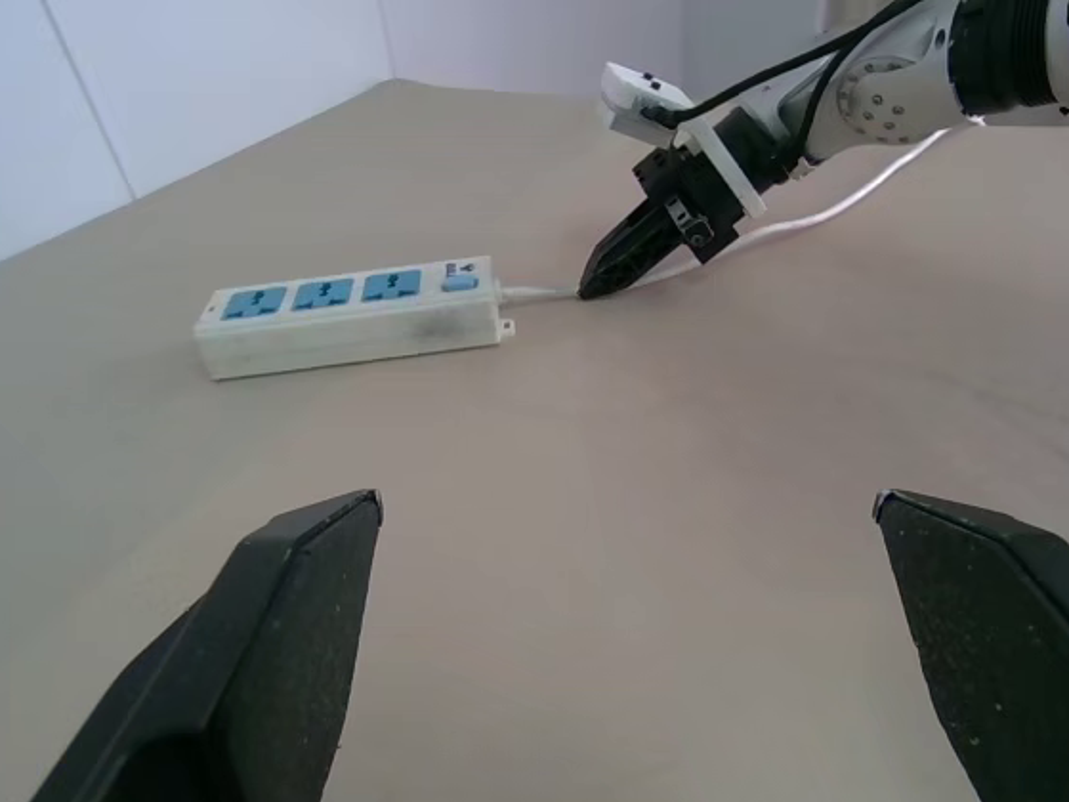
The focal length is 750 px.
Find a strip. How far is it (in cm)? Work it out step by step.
Pixel: (350, 316)
Edge pixels: (195, 338), (498, 299)
Size in the image = sqrt((498 - 195)^2 + (338 - 299)^2) = 305 px
True size: about 17.2 cm
Distance = focal length * true size / size in the image = 750 * 17.2 / 305 = 42.3 cm
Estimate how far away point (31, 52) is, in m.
0.61
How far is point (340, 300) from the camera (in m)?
0.43
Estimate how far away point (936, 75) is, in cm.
34.9
